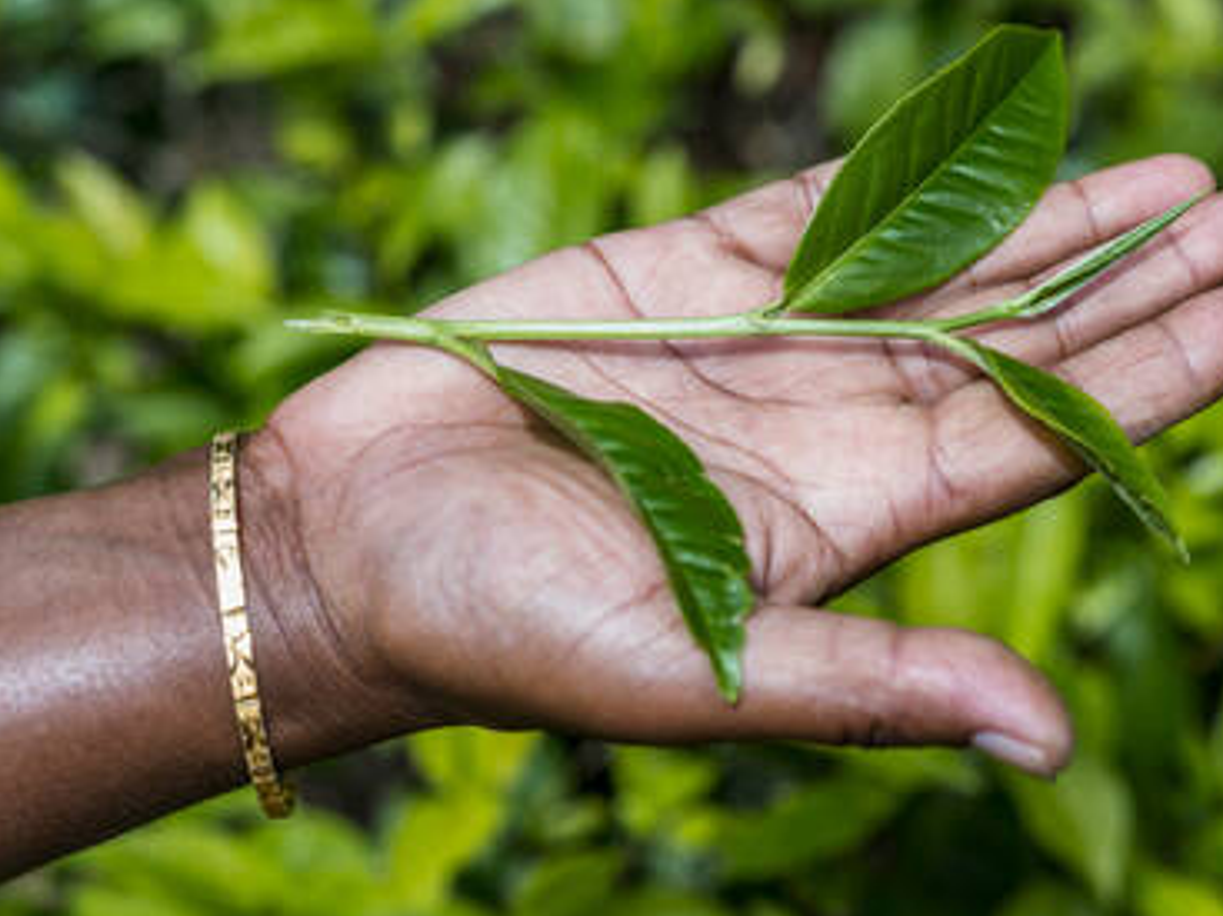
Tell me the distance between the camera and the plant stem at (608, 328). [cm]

35.6

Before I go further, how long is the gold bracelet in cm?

6.2

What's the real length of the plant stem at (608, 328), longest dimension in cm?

11.1

